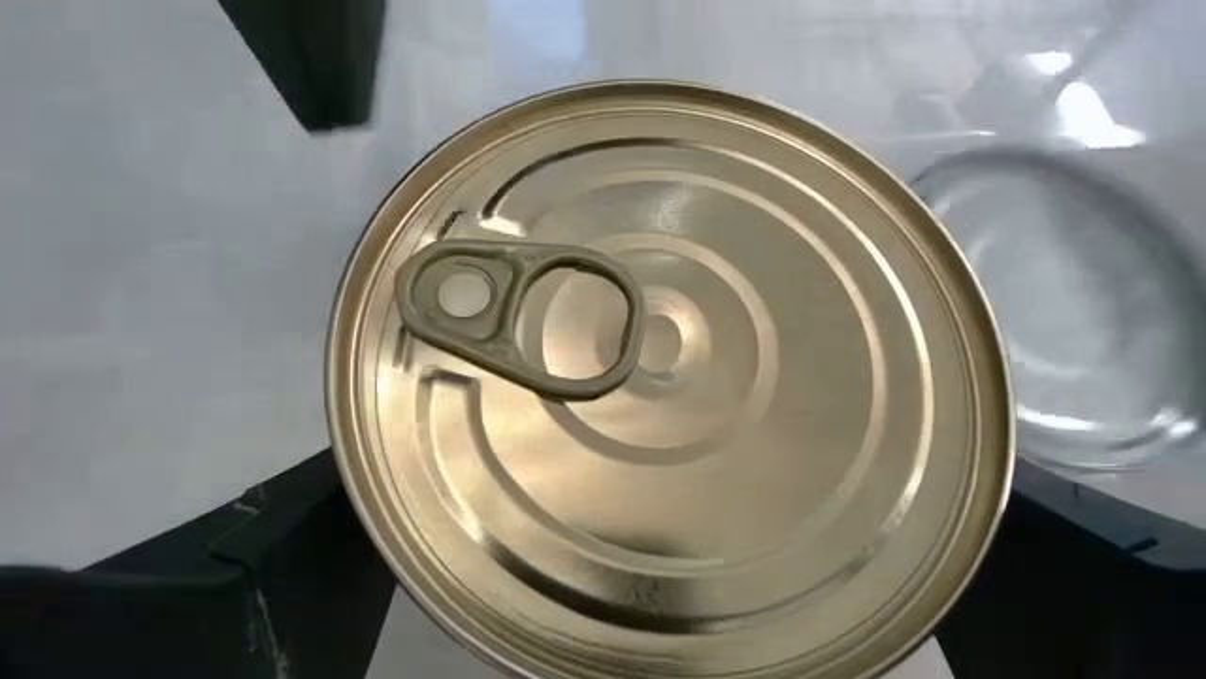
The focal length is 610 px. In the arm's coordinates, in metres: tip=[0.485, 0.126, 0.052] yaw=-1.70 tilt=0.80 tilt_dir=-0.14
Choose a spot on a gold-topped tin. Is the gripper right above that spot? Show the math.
Gold-topped tin: pixel (669, 380)
Going straight down, the gripper lands at: (657, 442)
Error right in the image: about 0.000 m
Error up in the image: about 0.002 m
Image right, in the arm's axes = (cos(yaw), sin(yaw)) = (cos(-1.70), sin(-1.70)) = (-0.129, -0.992)
Image up, in the arm's axes = (-sin(yaw), cos(yaw)) = (0.992, -0.129)
Move = error right * image right + error up * image up = 0.000 * (-0.129, -0.992) + 0.002 * (0.992, -0.129) = (0.002, 0.000) m
Target = tip + move = (0.485, 0.126) + (0.002, 0.000) = (0.487, 0.126) m
Length of the move = sqrt(0.002^2 + 0.000^2) = 0.002 m
Lined up (within 0.02 m)? 0.002 < 0.02, so yes
